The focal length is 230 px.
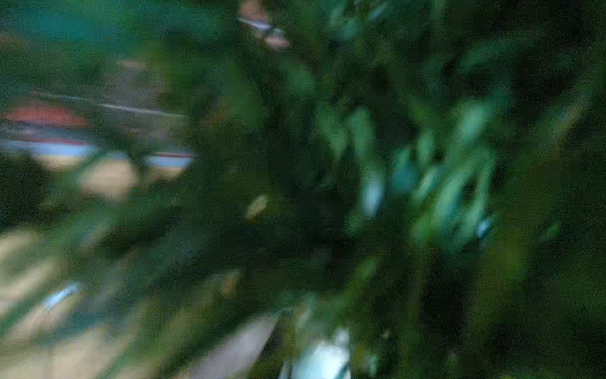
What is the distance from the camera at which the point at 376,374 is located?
0.06 metres

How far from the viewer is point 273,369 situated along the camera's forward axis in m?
0.08

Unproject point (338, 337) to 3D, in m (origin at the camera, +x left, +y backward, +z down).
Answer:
(-0.020, -0.122, 0.075)

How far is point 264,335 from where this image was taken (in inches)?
3.02

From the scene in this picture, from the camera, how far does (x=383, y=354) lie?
120mm

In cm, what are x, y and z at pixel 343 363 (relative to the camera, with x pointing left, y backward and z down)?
(-2.9, -15.4, 11.3)

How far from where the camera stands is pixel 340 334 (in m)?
0.12

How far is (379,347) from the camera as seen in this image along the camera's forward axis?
0.397 ft

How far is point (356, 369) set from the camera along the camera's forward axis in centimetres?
6.7

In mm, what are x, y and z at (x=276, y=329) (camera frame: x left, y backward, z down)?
(14, -130, 74)

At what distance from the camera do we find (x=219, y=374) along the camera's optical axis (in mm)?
176

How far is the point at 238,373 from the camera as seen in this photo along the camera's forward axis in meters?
0.06
